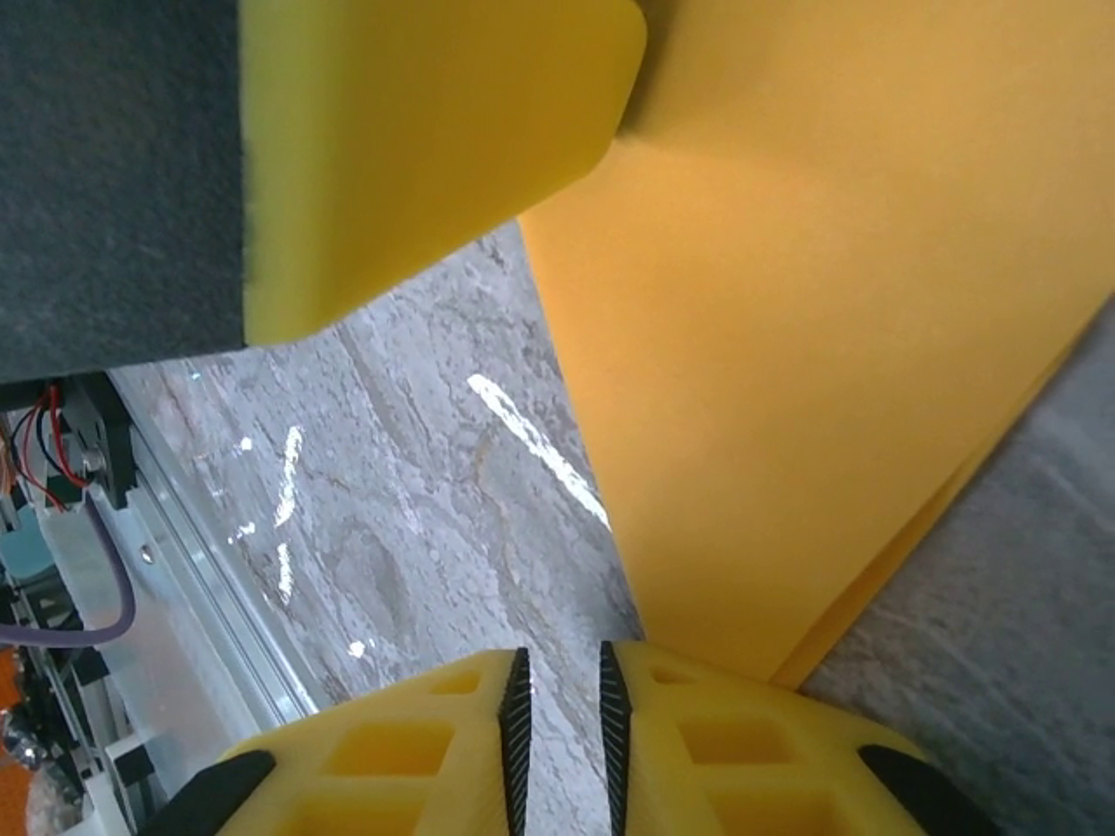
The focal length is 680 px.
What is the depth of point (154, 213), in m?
0.042
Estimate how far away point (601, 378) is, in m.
0.084
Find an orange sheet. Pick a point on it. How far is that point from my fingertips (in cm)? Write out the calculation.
Where the fingertips would meet: pixel (567, 676), depth ≈ 9.3 cm
Orange sheet: pixel (833, 253), depth ≈ 5.9 cm
Ahead = object depth − fingertip depth = 5.9 − 9.3 = -3.4 cm
Right of the fingertips ≈ 2.3 cm
Down from the fingertips ≈ -5.0 cm
Total distance = √(ahead² + right² + down²) = √((-3.4)² + 2.3² + (-5.0)²) = 6.5 cm
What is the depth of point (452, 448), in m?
0.113
